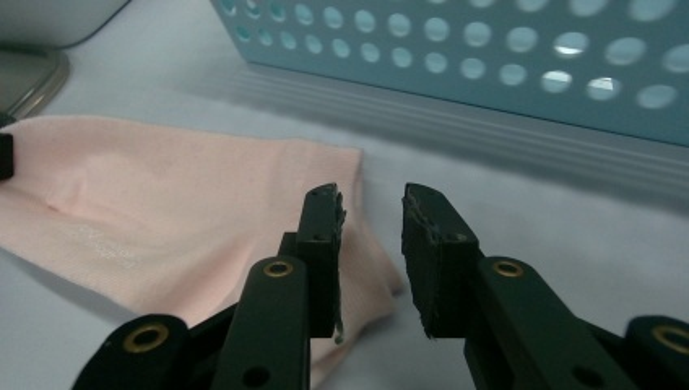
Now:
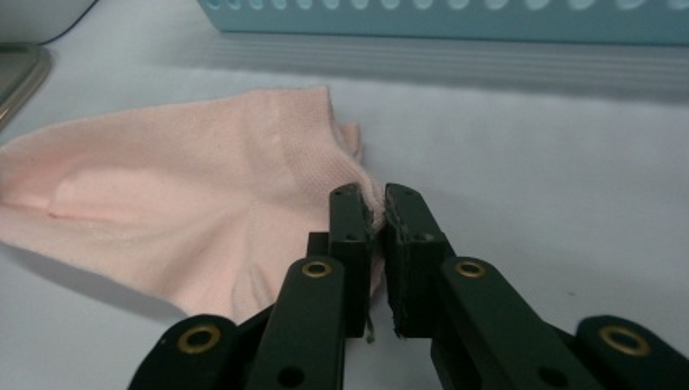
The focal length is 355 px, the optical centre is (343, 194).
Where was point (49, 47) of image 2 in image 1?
[69, 54]
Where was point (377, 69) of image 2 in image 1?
[410, 131]
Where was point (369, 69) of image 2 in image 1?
[402, 129]
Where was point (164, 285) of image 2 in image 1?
hidden
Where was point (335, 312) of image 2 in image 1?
on the gripper
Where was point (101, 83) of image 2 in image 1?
[118, 102]
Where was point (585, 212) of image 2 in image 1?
hidden
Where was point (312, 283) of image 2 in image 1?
on the gripper
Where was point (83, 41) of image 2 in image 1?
[105, 51]
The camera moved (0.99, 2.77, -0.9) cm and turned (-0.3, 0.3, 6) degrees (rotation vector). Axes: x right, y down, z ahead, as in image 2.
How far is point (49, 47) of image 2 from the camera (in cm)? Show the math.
Same point in image 1: (69, 54)
Lens distortion: small
Corrected for the turn = (69, 54) rotated by (0.3, -0.3, -6) degrees = (52, 81)
Parallax in y = 81 - 47 = 34 px
Pixels from centre = 81 - 194 = -113 px
Depth = (focal length × move down - pixels from centre × move ahead) / parallax = (355 × 2.77 - (-113) × (-0.9)) / 34 = (983.35 - 101.7) / 34 = 881.65 / 34 = 25.9 cm
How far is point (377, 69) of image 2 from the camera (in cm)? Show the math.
Same point in image 1: (410, 131)
Lens distortion: small
Corrected for the turn = (410, 131) rotated by (0.3, -0.3, -6) degrees = (401, 123)
Parallax in y = 123 - 69 = 54 px
Pixels from centre = 123 - 194 = -71 px
Depth = (focal length × move down - pixels from centre × move ahead) / parallax = (355 × 2.77 - (-71) × (-0.9)) / 54 = (983.35 - 63.9) / 54 = 919.45 / 54 = 17.0 cm
